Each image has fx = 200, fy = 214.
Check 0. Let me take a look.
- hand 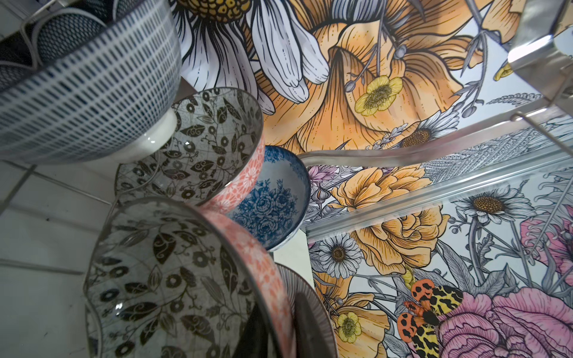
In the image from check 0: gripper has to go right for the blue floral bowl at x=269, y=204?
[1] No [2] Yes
1
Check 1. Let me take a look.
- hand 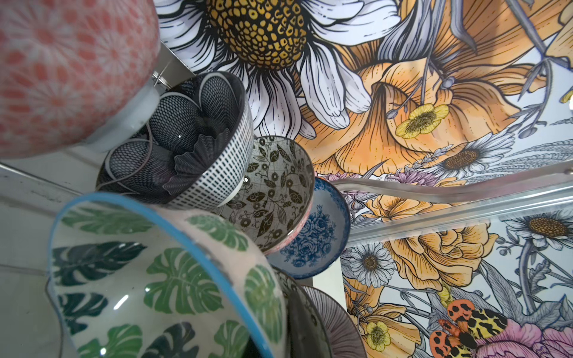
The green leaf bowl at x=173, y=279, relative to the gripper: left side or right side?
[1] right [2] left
2
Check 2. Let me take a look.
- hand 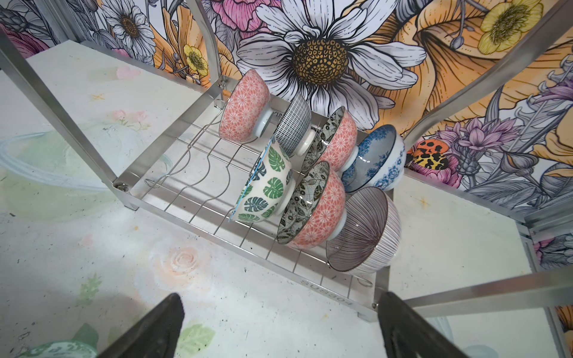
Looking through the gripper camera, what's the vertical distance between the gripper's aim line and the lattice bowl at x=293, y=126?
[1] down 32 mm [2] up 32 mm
2
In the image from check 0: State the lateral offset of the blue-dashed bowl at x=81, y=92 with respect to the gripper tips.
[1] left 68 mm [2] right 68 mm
1
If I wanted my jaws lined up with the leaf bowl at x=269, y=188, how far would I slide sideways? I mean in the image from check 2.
Left 10 mm
